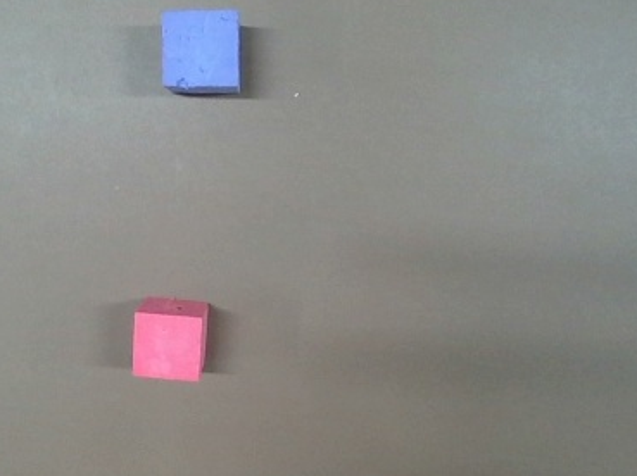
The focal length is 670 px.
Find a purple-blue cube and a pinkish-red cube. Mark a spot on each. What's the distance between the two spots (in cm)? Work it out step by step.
Purple-blue cube: at (199, 37), depth ≈ 53.4 cm
Pinkish-red cube: at (171, 326), depth ≈ 58.2 cm
Gap across the image ≈ 23.6 cm
Depth gap = 58.2 − 53.4 = 4.8 cm
Straight-line distance = √(gap across the image² + depth gap²) = √(23.6² + 4.8²) = 24.1 cm
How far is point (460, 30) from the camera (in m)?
0.581
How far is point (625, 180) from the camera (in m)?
0.603
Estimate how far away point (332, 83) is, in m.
0.594
